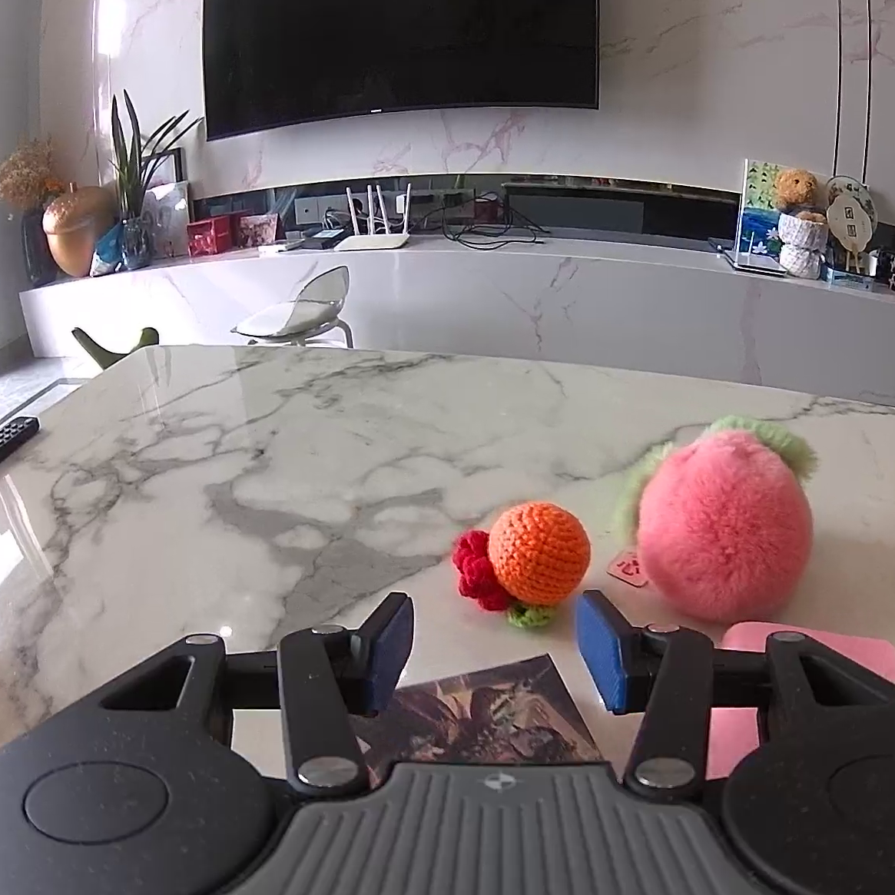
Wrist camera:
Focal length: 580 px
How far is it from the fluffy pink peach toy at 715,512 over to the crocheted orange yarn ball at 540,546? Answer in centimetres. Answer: 7.0 centimetres.
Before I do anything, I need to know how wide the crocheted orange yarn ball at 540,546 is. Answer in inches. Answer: 1.6 inches.
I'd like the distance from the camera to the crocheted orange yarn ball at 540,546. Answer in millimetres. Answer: 217 millimetres.
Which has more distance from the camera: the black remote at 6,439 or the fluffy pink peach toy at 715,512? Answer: The black remote.
